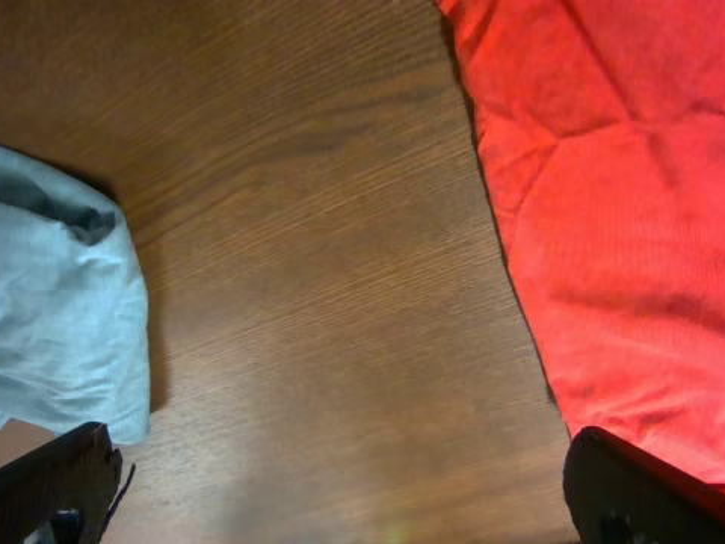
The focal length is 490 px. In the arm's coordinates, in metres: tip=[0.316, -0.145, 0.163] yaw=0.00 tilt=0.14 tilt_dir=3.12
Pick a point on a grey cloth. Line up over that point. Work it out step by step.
Grey cloth: pixel (0, 266)
Spot straight below the gripper: (390, 200)
Offset right in the image ≈ -0.223 m
Offset up in the image ≈ -0.044 m
Image right, in the arm's axes = (cos(yaw), sin(yaw)) = (cos(0.00), sin(0.00)) = (1.000, 0.000)
Image up, in the arm's axes = (-sin(yaw), cos(yaw)) = (0.000, 1.000)
Move = offset right × image right + offset up × image up = -0.223 × (1.000, 0.000) + (-0.044) × (0.000, 1.000) = (-0.223, -0.044) m
New position = tip + move = (0.316, -0.145) + (-0.223, -0.044) = (0.093, -0.189) m
Distance to move = √((-0.223)² + (-0.044)²) = 0.227 m
Lined up to begin with (within 0.02 m)? 0.227 ≥ 0.02, so no
